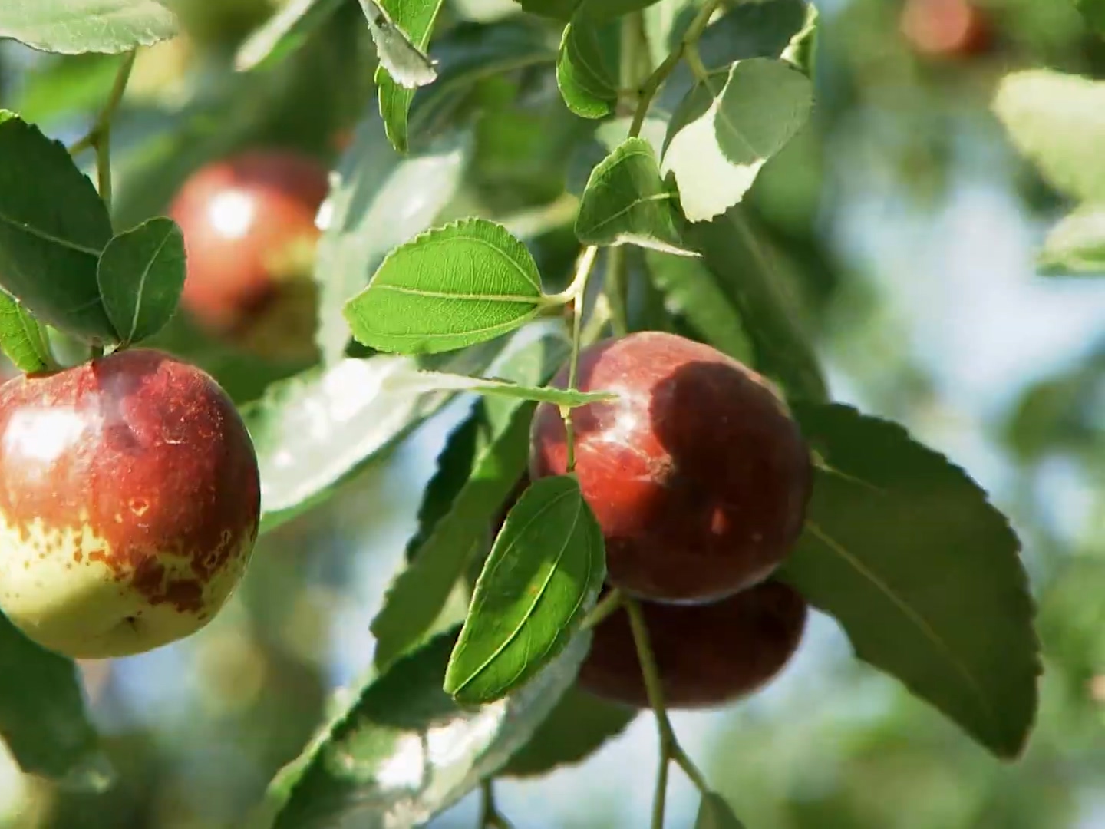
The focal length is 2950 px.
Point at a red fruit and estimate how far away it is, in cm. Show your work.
Pixel: (110, 502)
Endpoints: (6, 611), (219, 387)
Size in pixels = sqrt((219 - 6)^2 + (611 - 387)^2) = 309 px
Real size: about 3.1 cm
Depth = focal length * real size / size in pixels = 2950 * 3.1 / 309 = 29.6 cm
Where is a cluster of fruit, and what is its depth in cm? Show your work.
Pixel: (687, 515)
Endpoints: (654, 332), (719, 704)
Size in pixels = sqrt((719 - 654)^2 + (704 - 332)^2) = 378 px
Real size: about 4.0 cm
Depth = focal length * real size / size in pixels = 2950 * 4.0 / 378 = 31.2 cm
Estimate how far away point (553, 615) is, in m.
0.294
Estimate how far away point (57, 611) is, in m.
0.294
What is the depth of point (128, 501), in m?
0.290
